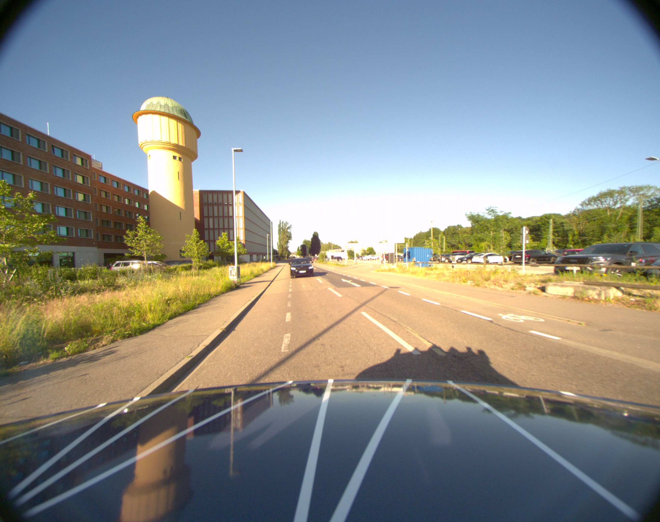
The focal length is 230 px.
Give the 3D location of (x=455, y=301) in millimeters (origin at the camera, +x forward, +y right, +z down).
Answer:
(8701, 4664, 1436)

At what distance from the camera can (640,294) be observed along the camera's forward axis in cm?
696

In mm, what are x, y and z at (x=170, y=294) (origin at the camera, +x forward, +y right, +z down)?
(8441, -5837, 1100)

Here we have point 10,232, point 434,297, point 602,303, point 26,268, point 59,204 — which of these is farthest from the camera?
point 59,204

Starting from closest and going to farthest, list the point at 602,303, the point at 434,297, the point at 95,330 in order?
the point at 95,330 → the point at 602,303 → the point at 434,297

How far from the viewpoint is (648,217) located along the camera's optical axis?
234ft

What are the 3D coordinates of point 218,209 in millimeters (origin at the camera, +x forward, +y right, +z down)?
(65357, -31869, -15130)

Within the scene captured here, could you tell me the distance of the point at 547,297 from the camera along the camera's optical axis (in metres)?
8.38

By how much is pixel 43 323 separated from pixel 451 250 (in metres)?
84.5

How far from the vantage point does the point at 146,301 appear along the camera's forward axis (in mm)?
6538

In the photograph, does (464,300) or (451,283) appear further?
(451,283)

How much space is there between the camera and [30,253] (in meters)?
11.9

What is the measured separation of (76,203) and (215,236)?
29.3 m

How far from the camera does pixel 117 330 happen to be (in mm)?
5631

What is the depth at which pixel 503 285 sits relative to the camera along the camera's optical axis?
10736 mm

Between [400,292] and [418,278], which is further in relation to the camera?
[418,278]

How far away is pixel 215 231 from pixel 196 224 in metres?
5.27

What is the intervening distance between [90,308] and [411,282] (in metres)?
14.8

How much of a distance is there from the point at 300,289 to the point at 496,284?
9.97m

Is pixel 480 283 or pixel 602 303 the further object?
pixel 480 283

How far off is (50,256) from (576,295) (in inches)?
889

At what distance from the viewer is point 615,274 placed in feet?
32.0

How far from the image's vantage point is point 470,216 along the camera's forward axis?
578 inches
